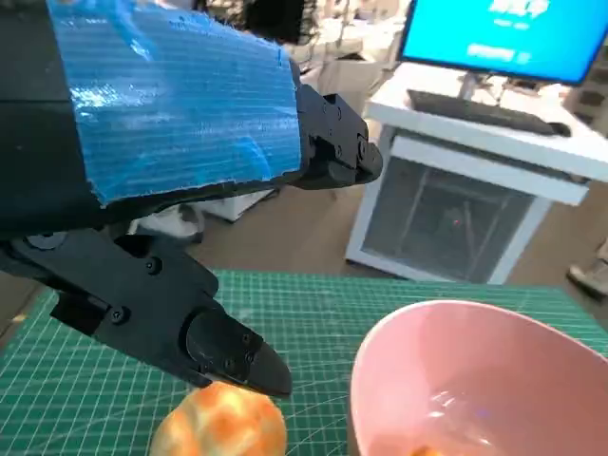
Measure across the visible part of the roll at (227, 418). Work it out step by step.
Physical size ≈ 7.1 cm
Edges: (164, 418), (283, 418)
Size in the image = 283 − 164 = 119 px
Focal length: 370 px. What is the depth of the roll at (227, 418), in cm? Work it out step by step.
Distance from the camera = focal length × physical size / size in the image = 370 × 7.1 / 119 = 22.1 cm
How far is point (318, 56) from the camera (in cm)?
162.9
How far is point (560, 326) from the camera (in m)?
0.394
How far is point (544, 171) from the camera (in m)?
0.924
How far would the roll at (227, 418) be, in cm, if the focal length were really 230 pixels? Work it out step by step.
Distance from the camera = focal length × physical size / size in the image = 230 × 7.1 / 119 = 13.7 cm
